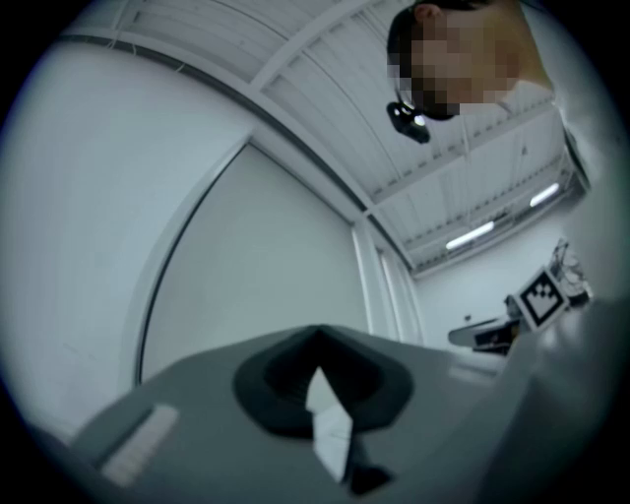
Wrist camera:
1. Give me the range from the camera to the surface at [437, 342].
2.73 meters.
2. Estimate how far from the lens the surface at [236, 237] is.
0.63 meters.
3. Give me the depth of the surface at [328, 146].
1.37 meters.
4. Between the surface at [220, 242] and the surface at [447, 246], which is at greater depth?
The surface at [447, 246].
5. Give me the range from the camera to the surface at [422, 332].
2.28 meters.
